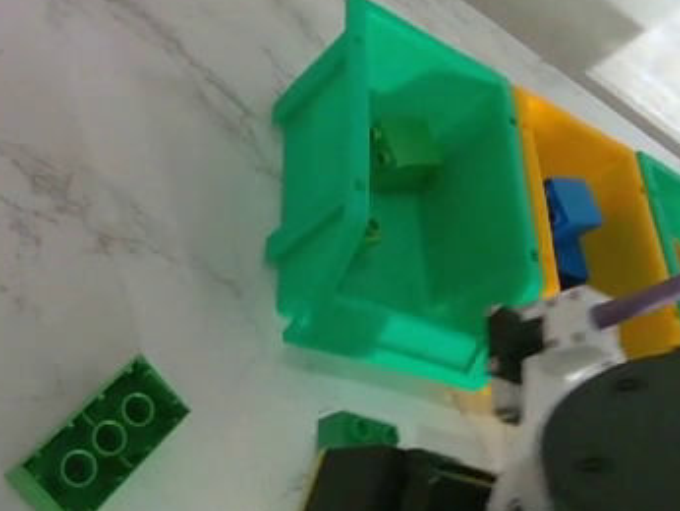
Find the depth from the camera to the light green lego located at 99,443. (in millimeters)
290 mm

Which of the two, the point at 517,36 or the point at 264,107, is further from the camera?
the point at 517,36

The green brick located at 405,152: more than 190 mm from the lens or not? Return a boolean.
true

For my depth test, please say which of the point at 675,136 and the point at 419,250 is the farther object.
the point at 675,136

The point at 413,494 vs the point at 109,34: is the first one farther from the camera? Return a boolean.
false

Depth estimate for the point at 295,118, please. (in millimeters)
426 mm

